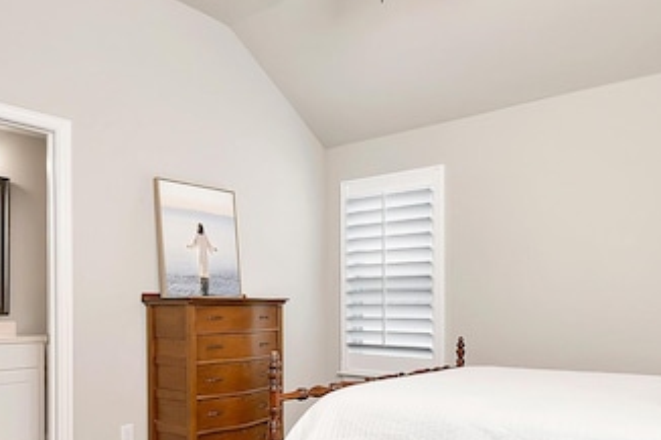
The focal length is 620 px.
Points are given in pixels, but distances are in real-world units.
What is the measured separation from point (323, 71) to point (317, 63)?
0.07 m

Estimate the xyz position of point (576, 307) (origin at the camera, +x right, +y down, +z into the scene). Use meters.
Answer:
(1.40, 0.50, 3.44)

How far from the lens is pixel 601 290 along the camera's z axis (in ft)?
11.0

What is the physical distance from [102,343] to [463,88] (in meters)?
2.57

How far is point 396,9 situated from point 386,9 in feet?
0.21

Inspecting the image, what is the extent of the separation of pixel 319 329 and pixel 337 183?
1.11 m

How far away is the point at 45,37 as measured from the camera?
343 cm

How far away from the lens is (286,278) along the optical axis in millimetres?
4499

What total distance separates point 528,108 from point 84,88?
2.50 meters

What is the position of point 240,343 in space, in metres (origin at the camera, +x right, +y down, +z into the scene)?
(-0.52, 0.73, 3.61)

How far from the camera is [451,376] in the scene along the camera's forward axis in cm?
284

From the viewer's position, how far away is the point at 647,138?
3.25 m

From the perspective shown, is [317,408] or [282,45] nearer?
[317,408]

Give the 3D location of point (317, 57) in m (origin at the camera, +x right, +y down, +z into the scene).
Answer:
(-0.07, -1.03, 4.22)

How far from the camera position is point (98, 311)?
3.45 metres

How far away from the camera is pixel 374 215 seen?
4520 millimetres

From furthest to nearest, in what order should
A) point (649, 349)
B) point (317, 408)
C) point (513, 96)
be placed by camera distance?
point (513, 96), point (649, 349), point (317, 408)

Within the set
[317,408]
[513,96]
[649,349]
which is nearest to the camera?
[317,408]

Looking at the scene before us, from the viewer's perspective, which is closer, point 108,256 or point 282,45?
point 108,256

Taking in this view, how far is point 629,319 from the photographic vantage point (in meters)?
3.21

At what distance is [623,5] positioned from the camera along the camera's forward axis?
2984 mm

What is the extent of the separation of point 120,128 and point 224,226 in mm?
844

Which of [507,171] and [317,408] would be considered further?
[507,171]
